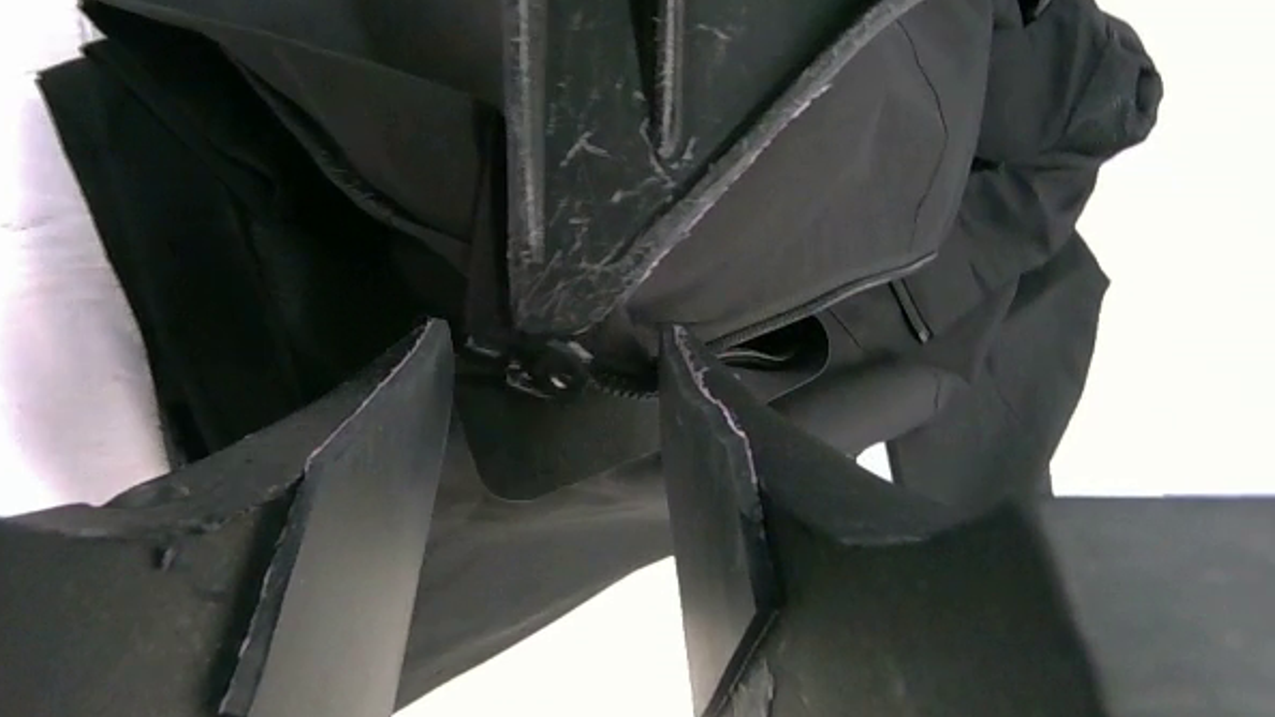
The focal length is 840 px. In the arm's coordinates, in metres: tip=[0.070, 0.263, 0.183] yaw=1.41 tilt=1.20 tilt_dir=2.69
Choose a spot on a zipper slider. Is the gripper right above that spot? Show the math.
Zipper slider: pixel (546, 361)
Spot straight below the gripper: (553, 342)
Gap right in the image ≈ -0.003 m
Gap up in the image ≈ -0.004 m
Image right, in the arm's axes = (cos(yaw), sin(yaw)) = (cos(1.41), sin(1.41)) = (0.160, 0.987)
Image up, in the arm's axes = (-sin(yaw), cos(yaw)) = (-0.987, 0.160)
Move = gap right × image right + gap up × image up = -0.003 × (0.160, 0.987) + (-0.004) × (-0.987, 0.160) = (0.003, -0.004) m
New position = tip + move = (0.070, 0.263) + (0.003, -0.004) = (0.073, 0.259) m
Distance to move = √(0.003² + (-0.004)²) = 0.005 m
Lined up (within 0.02 m)? 0.005 < 0.02, so yes
